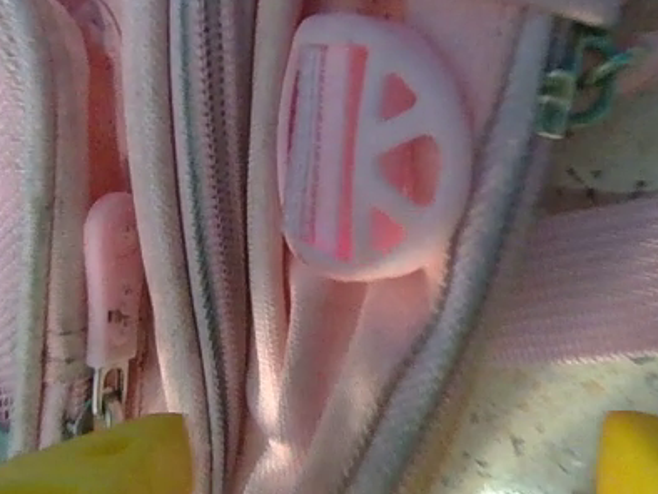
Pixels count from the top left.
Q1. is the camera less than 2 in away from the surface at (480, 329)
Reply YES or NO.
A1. NO

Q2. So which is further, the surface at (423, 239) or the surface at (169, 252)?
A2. the surface at (169, 252)

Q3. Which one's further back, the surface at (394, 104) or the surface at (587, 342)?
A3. the surface at (587, 342)

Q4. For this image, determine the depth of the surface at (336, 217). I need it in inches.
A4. 3.2 in

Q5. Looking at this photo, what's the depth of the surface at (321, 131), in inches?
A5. 3.2 in

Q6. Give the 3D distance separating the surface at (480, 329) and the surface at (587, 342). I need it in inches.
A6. 1.9 in

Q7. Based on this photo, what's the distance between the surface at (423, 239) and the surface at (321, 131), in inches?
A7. 0.8 in

